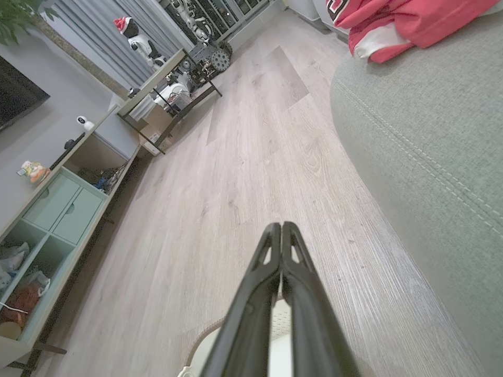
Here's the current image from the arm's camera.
The span of the pale green cabinet located at (55, 204) from edge to edge is 0.13m.
In this image, the depth of the pale green cabinet located at (55, 204) is roughly 1.47m.
